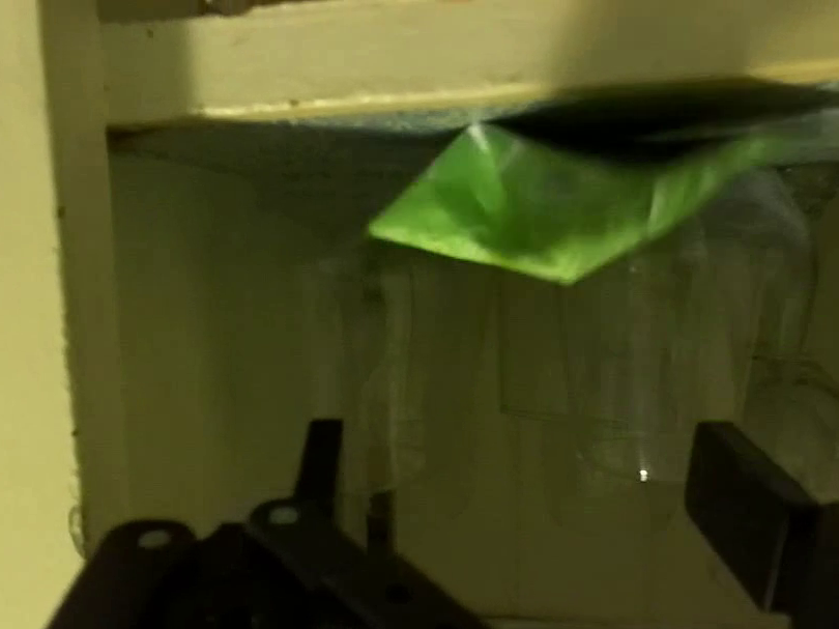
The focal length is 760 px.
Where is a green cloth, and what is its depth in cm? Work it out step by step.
Position in the image: (527, 208)
Edges: (567, 283), (573, 155)
Span in pixels = sqrt((573 - 567)**2 + (283 - 155)**2) = 128 px
Physical span ~ 2.8 cm
Distance = focal length * physical span / span in pixels = 760 * 2.8 / 128 = 16.6 cm
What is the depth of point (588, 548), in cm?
44.7
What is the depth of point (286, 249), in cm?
29.1
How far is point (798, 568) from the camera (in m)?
0.126
